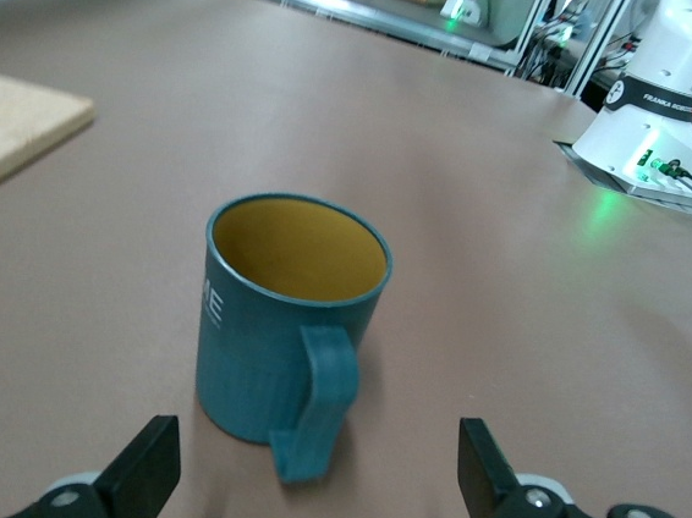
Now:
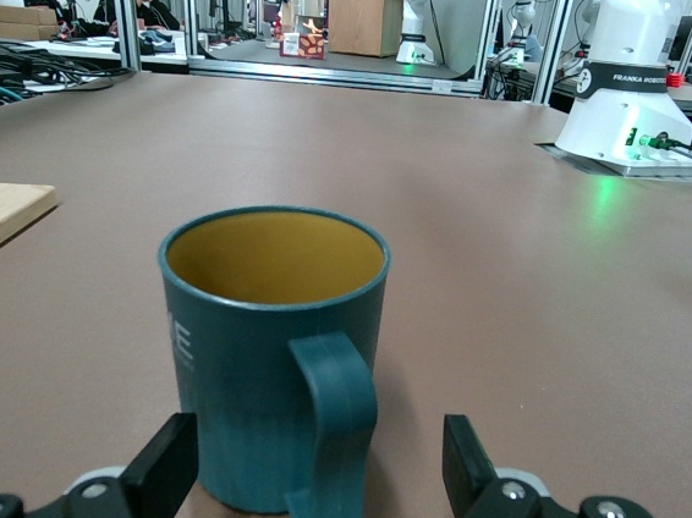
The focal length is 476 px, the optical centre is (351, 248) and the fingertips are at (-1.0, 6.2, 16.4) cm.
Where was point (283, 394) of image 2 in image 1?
[286, 362]
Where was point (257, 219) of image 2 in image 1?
[287, 204]
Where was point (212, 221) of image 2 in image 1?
[250, 202]
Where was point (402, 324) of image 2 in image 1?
[389, 303]
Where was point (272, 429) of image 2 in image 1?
[271, 383]
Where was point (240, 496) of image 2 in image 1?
[234, 425]
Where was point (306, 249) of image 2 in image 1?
[322, 237]
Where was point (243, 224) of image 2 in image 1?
[274, 206]
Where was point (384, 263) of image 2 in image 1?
[386, 273]
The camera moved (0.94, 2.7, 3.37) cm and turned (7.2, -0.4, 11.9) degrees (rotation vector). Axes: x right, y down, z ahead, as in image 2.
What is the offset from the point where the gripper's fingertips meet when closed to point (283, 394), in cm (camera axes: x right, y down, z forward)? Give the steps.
Same point in image 1: (286, 362)
Lens distortion: small
Corrected for the turn = (286, 362) rotated by (-7.2, 0.4, -11.9) degrees = (319, 438)
Disparity in y = 438 - 394 = 44 px
Pixels from centre = 438 - 248 = 190 px
Depth = (focal length * move down - pixels from centre * move ahead) / disparity = (476 * 2.7 - 190 * 3.37) / 44 = (1285.2 - 640.3) / 44 = 644.9 / 44 = 14.7 cm
Right of the camera = (x - centre x) * depth / focal length = (283 - 351) * 14.7 / 476 = -2.1 cm
Down from the camera = (y - centre y) * depth / focal length = (394 - 248) * 14.7 / 476 = 4.5 cm
Offset = (right, down, depth) - fingertips = (-2.1, 4.5, 14.7) - (-1.0, 6.2, 16.4) = (-1.1, -1.7, -1.7) cm
If I closed now, would that point be between the fingertips? maybe
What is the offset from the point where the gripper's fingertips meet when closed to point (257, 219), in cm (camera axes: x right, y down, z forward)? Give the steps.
Same point in image 1: (287, 204)
Lens distortion: small
Corrected for the turn = (287, 204) rotated by (-7.2, 0.4, -11.9) degrees = (289, 277)
Disparity in y = 277 - 219 = 58 px
Pixels from centre = 277 - 248 = 29 px
Depth = (focal length * move down - pixels from centre * move ahead) / disparity = (476 * 2.7 - 29 * 3.37) / 58 = (1285.2 - 97.73) / 58 = 1187.47 / 58 = 20.5 cm
Right of the camera = (x - centre x) * depth / focal length = (257 - 351) * 20.5 / 476 = -4.0 cm
Down from the camera = (y - centre y) * depth / focal length = (219 - 248) * 20.5 / 476 = -1.2 cm
Offset = (right, down, depth) - fingertips = (-4.0, -1.2, 20.5) - (-1.0, 6.2, 16.4) = (-3.0, -7.4, 4.1) cm
If I closed now, would that point be between the fingertips? no
